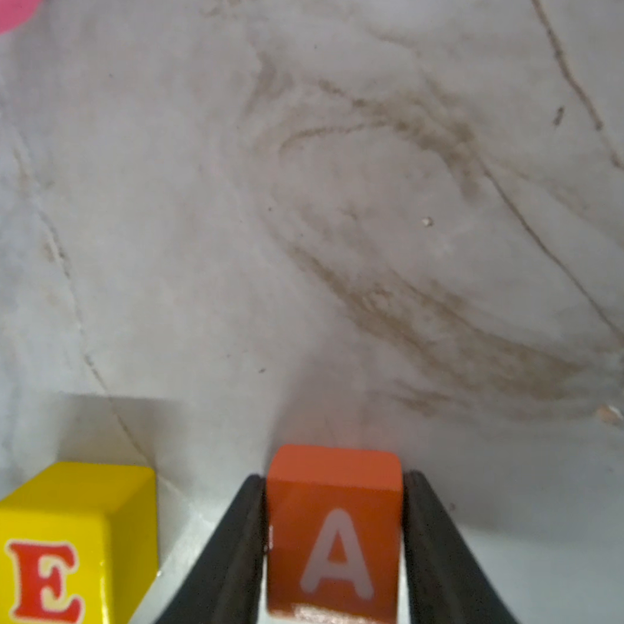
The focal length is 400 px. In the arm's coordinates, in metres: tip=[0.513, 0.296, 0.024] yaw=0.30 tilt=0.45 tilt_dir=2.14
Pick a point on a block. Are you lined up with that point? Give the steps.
Block: pixel (333, 491)
Where the gripper would land: (336, 497)
Gap right in the picture ≈ 0.000 m
Gap up in the picture ≈ 0.007 m
Picture right, in the arm's axes = (cos(yaw), sin(yaw)) = (cos(0.30), sin(0.30)) = (0.955, 0.296)
Picture up, in the arm's axes = (-sin(yaw), cos(yaw)) = (-0.296, 0.955)
Move = gap right * picture right + gap up * picture up = 0.000 * (0.955, 0.296) + 0.007 * (-0.296, 0.955) = (-0.002, 0.007) m
New position = tip + move = (0.513, 0.296) + (-0.002, 0.007) = (0.511, 0.303) m
Distance to move = sqrt((-0.002)^2 + 0.007^2) = 0.007 m
Lined up (within 0.02 m)? 0.007 < 0.02, so yes
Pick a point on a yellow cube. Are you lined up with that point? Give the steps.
Yellow cube: pixel (73, 528)
Where the gripper would land: (336, 497)
Gap right in the picture ≈ -0.056 m
Gap up in the picture ≈ -0.002 m
Picture right, in the arm's axes = (cos(yaw), sin(yaw)) = (cos(0.30), sin(0.30)) = (0.955, 0.296)
Picture up, in the arm's axes = (-sin(yaw), cos(yaw)) = (-0.296, 0.955)
Move = gap right * picture right + gap up * picture up = -0.056 * (0.955, 0.296) + (-0.002) * (-0.296, 0.955) = (-0.053, -0.018) m
New position = tip + move = (0.513, 0.296) + (-0.053, -0.018) = (0.460, 0.278) m
Distance to move = sqrt((-0.053)^2 + (-0.018)^2) = 0.056 m
Lined up (within 0.02 m)? 0.056 >= 0.02, so no
